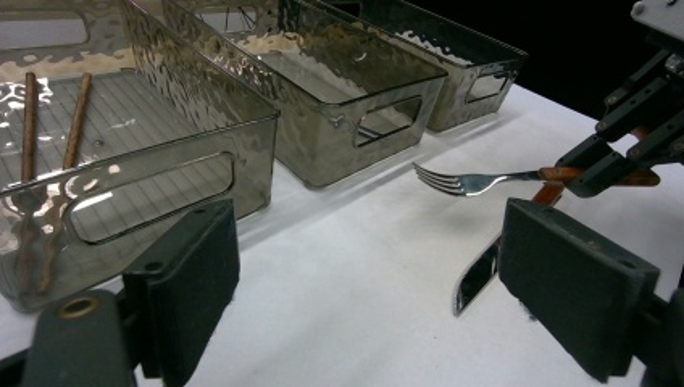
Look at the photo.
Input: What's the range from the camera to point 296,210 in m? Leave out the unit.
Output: 0.258
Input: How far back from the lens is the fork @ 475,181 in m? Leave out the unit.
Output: 0.259
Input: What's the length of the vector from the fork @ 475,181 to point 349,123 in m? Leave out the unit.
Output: 0.103
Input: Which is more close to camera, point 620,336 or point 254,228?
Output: point 620,336
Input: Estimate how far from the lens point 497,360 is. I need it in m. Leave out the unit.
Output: 0.195
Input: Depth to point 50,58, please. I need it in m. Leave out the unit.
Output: 0.329
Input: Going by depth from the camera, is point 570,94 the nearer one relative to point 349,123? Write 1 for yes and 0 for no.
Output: 0
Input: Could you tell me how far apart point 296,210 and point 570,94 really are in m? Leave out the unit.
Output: 0.601
